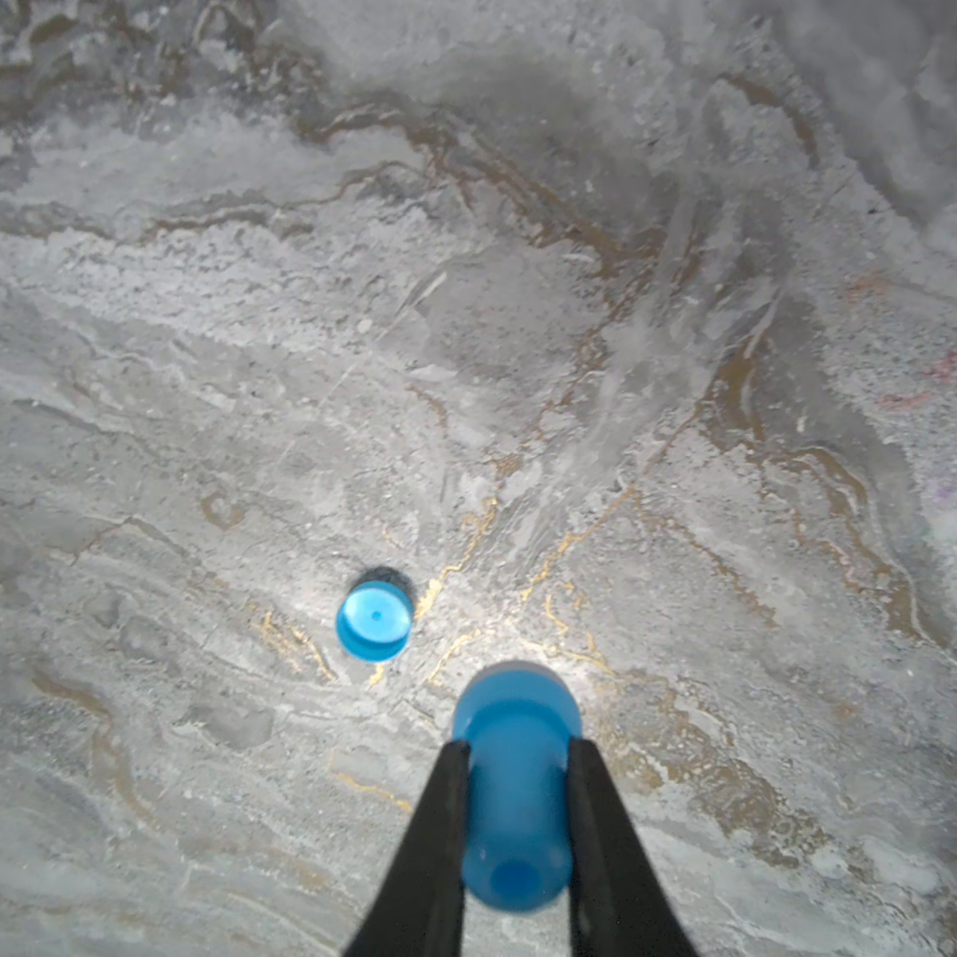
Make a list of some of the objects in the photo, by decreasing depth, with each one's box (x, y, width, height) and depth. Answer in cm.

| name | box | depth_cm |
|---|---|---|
| blue plastic object | [336, 581, 77, 82] | 18.7 |
| blue plastic object | [453, 662, 129, 250] | 9.4 |

